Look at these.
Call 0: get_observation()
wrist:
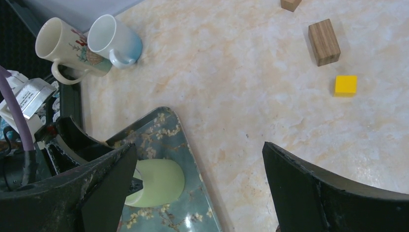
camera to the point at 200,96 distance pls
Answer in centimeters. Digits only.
42.3
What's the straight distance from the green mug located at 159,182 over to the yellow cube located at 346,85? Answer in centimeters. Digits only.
31.3
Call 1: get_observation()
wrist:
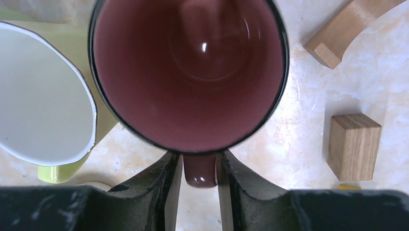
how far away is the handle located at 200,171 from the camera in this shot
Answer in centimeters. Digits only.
12.5
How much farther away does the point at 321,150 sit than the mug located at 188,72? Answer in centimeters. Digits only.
5.6
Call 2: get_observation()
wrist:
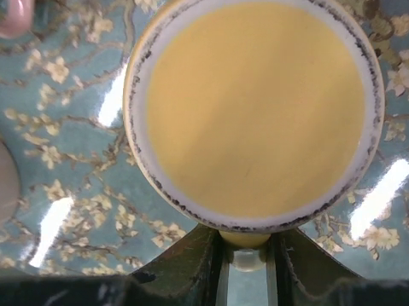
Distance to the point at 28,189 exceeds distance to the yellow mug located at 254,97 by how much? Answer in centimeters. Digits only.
20.1
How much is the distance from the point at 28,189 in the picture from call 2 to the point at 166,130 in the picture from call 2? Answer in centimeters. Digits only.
22.9
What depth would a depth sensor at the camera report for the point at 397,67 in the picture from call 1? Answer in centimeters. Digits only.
18.6
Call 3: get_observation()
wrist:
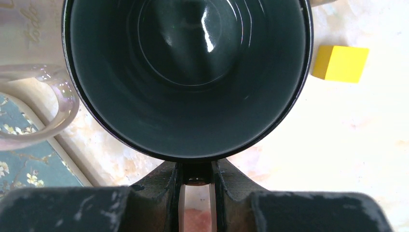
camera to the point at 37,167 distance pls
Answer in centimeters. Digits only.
23.3
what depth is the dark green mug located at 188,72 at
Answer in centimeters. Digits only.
13.7
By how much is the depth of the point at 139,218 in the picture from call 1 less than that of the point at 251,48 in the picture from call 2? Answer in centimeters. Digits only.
2.3
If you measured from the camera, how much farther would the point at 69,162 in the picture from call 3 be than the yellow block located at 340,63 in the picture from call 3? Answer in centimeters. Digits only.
6.9
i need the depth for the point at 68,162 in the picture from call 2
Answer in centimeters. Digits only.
26.2
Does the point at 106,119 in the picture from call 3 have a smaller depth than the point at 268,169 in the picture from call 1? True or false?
True.
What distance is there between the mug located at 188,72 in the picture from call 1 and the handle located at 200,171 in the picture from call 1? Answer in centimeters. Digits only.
8.4
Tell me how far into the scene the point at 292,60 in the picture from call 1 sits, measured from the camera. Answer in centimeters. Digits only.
19.4
